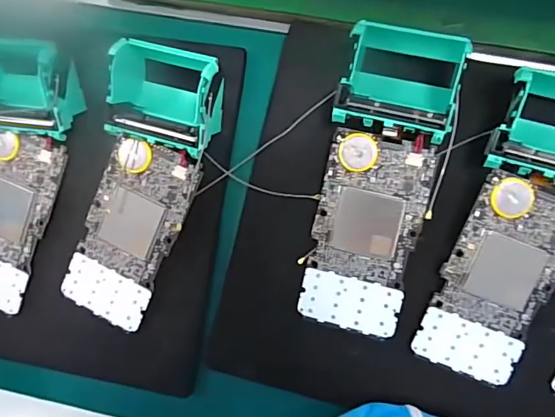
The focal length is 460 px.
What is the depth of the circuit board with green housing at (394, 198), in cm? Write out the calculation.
Endpoints: (416, 29), (341, 329)
Physical size ≈ 19.4 cm
Size in the image = √((416 - 341)² + (329 - 29)²) = 309 px
Depth = focal length × physical size / size in the image = 460 × 19.4 / 309 = 28.9 cm
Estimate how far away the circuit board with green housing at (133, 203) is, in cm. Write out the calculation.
Endpoints: (176, 47), (118, 328)
Physical size ≈ 19.0 cm
Size in the image = √((176 - 118)² + (328 - 47)²) = 287 px
Depth = focal length × physical size / size in the image = 460 × 19.0 / 287 = 30.5 cm
